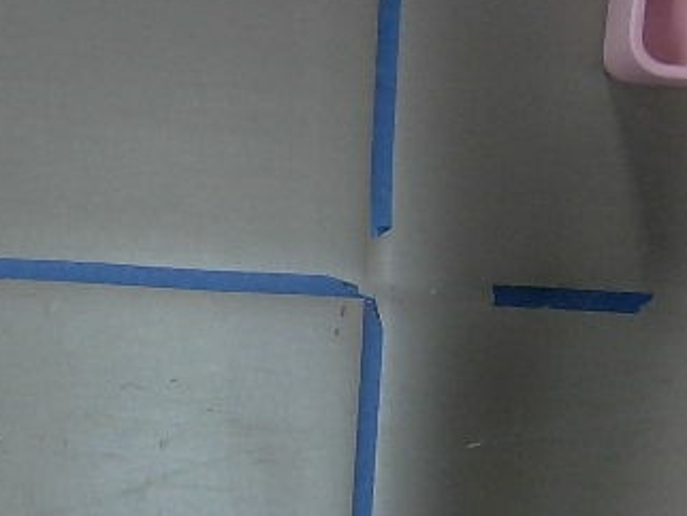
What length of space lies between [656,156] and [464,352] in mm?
126

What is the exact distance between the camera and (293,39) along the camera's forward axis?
0.465 meters

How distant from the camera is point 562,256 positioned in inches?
18.27

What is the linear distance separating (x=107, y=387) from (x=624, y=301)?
9.92 inches

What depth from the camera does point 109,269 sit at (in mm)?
479

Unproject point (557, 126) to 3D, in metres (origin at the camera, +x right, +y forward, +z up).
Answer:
(0.098, 0.460, 0.060)

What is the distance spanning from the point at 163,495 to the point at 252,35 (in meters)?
0.227

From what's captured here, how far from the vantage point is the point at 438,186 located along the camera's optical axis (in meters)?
0.466

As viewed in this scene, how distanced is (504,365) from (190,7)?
0.222 metres

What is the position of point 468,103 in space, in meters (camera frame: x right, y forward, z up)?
(0.057, 0.462, 0.070)

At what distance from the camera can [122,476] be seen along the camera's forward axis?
1.597ft

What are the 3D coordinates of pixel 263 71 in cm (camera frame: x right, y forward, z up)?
(-3.7, 46.7, 8.6)

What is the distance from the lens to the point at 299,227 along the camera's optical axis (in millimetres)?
472

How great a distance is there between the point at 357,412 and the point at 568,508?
0.371ft

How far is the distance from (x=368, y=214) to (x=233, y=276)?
7.1 centimetres

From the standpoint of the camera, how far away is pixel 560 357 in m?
0.468

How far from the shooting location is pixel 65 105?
1.558 feet

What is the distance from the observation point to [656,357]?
46.5cm
